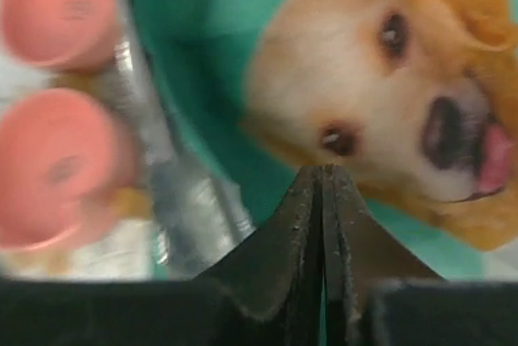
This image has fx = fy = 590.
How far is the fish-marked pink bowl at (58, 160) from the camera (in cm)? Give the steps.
Actual span ≈ 12.7 cm
Opposite edges: (56, 89), (56, 248)
Span in the image = 248 - 89 = 159 px
Depth = focal length * actual span / span in the image = 590 * 12.7 / 159 = 47.1 cm
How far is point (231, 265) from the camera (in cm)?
8.4
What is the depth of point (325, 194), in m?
0.120
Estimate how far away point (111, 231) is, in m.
0.481
